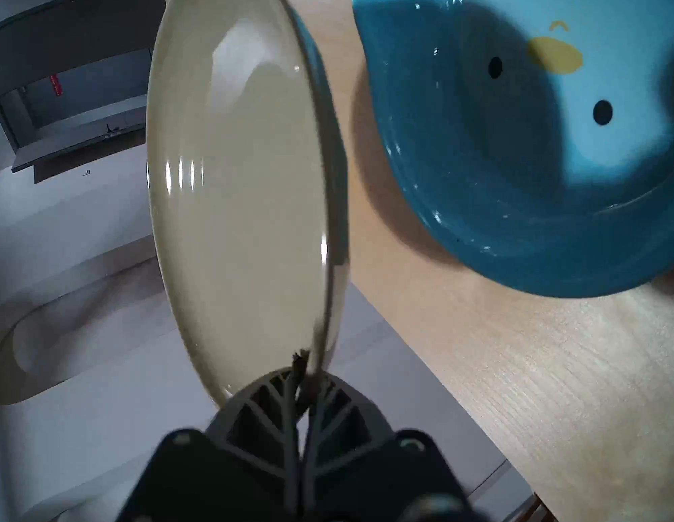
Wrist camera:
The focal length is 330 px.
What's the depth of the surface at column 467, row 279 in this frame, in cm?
I'd say 28.7 centimetres.
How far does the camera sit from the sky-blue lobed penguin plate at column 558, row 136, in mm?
Its depth is about 163 millimetres.
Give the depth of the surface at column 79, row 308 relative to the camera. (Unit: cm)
About 173.9 centimetres.
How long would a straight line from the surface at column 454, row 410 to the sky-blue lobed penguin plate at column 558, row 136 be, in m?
My estimate is 1.555 metres.
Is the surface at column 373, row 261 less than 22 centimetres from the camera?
no
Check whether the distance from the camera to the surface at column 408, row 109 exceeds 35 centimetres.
no
